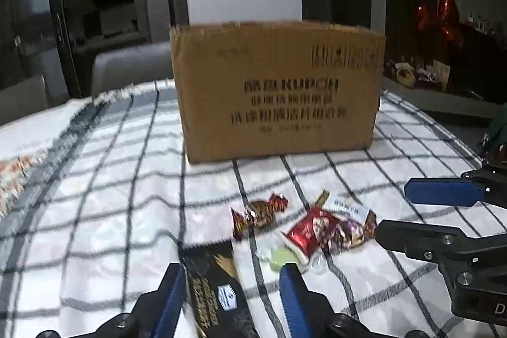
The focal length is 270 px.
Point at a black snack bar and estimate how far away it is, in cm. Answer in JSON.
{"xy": [229, 336], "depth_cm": 14.8}
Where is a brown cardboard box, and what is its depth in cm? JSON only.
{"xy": [260, 89], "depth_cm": 25.4}
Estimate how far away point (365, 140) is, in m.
0.31
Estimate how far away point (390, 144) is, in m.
0.33
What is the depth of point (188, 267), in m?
0.19
